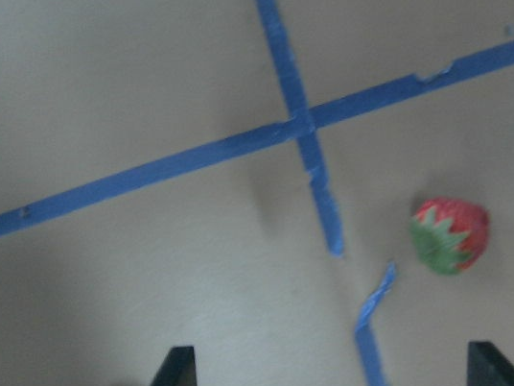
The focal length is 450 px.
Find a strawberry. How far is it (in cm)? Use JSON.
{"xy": [450, 228], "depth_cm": 17.5}
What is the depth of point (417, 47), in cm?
19.5
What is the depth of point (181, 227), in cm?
21.0
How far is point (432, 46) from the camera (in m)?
0.195
